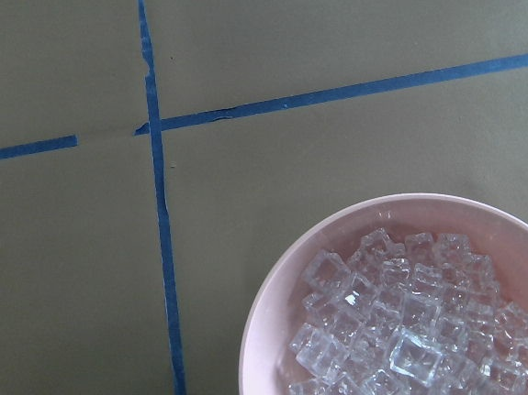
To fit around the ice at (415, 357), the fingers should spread 1.1 in.
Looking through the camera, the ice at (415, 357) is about 10.9 in away.
